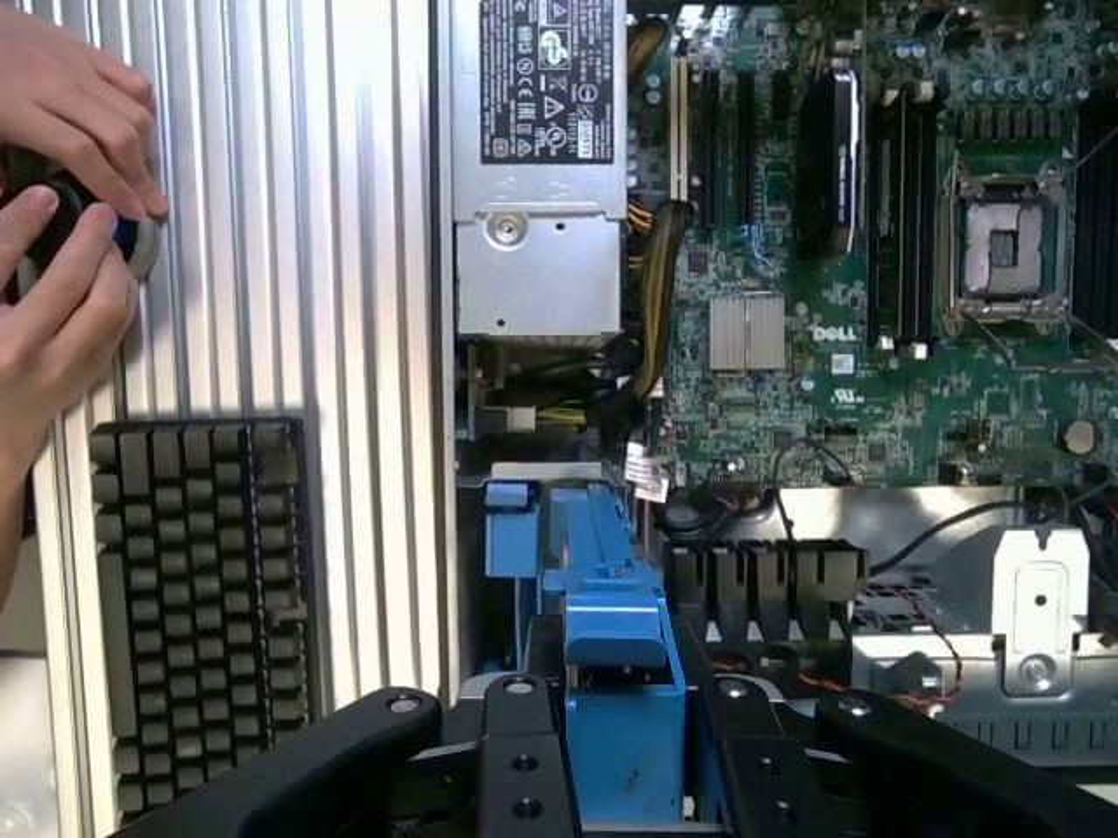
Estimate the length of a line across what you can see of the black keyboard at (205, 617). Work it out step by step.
Actual span ~ 12.0 cm
Edge pixels: (106, 624), (308, 610)
Span in pixels = sqrt((308 - 106)**2 + (624 - 610)**2) = 202 px
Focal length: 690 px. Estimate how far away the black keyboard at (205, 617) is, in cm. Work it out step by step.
Distance = focal length * actual span / span in pixels = 690 * 12.0 / 202 = 41.0 cm
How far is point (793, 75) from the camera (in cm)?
40.4
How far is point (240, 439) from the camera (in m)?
0.40
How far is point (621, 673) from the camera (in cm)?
11.8
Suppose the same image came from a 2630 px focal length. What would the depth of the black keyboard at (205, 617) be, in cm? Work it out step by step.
Distance = focal length * actual span / span in pixels = 2630 * 12.0 / 202 = 156.2 cm
